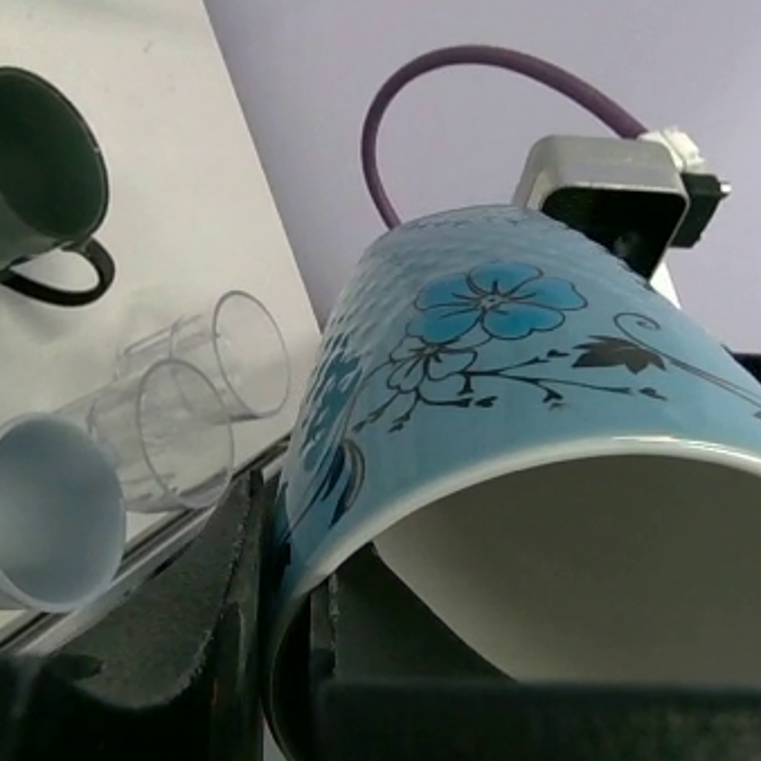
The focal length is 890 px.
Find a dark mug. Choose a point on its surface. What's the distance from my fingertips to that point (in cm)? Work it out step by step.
Where the fingertips would meet: at (299, 500), depth ≈ 14.9 cm
Dark mug: at (50, 176), depth ≈ 46.7 cm
Ahead = object depth − fingertip depth = 46.7 − 14.9 = 31.8 cm
Right of the fingertips ≈ -14.5 cm
Down from the fingertips ≈ -13.4 cm
Straight-line distance = √(ahead² + right² + down²) = √(31.8² + (-14.5)² + (-13.4)²) = 37.4 cm
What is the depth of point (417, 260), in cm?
15.6
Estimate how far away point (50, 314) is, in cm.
54.2
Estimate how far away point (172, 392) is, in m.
0.502
